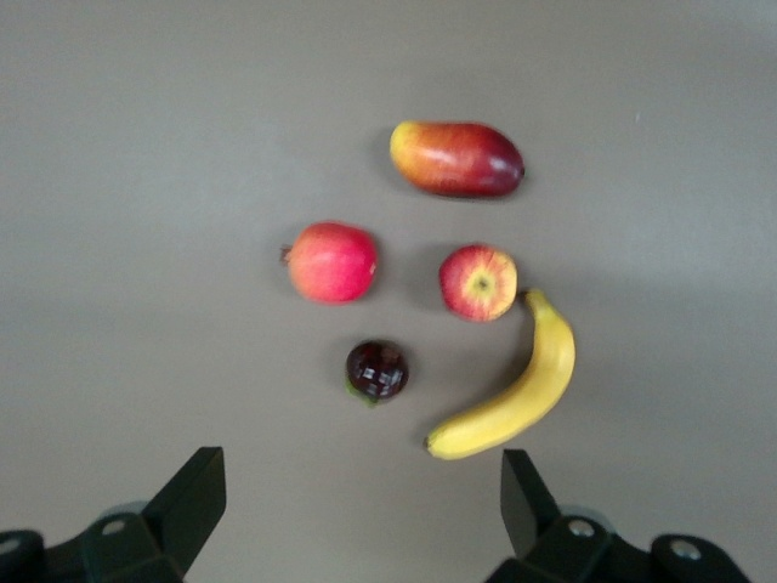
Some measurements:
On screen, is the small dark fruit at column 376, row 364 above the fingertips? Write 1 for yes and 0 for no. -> 1
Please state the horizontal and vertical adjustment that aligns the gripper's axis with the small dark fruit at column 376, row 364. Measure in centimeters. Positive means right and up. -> -0.4, -2.4
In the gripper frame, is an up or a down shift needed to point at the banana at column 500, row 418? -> down
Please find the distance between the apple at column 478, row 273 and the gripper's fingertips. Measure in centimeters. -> 26.9
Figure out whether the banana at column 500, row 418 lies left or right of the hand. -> right
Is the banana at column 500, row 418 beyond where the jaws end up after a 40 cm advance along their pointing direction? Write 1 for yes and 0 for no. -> 0
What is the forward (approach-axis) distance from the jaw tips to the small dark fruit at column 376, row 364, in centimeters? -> 26.9
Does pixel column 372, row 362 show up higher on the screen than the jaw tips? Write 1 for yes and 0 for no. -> 1
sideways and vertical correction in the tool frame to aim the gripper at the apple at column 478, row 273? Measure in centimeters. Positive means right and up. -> 8.4, 6.0
